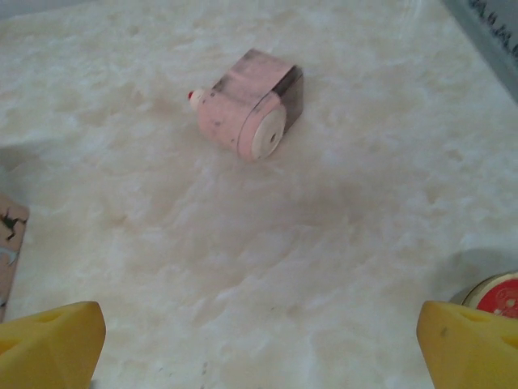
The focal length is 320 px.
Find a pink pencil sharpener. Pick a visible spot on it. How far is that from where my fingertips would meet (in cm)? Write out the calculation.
Where the fingertips would meet: pixel (261, 318), depth ≈ 9.3 cm
Pink pencil sharpener: pixel (247, 113), depth ≈ 25.1 cm
Forward = object depth − fingertip depth = 25.1 − 9.3 = 15.8 cm
Right of the fingertips ≈ -1.0 cm
Down from the fingertips ≈ -10.2 cm
Total distance = √(forward² + right² + down²) = √(15.8² + (-1.0)² + (-10.2)²) = 18.8 cm
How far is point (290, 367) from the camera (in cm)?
21.9
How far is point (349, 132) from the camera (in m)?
0.301
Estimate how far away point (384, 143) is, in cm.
29.2
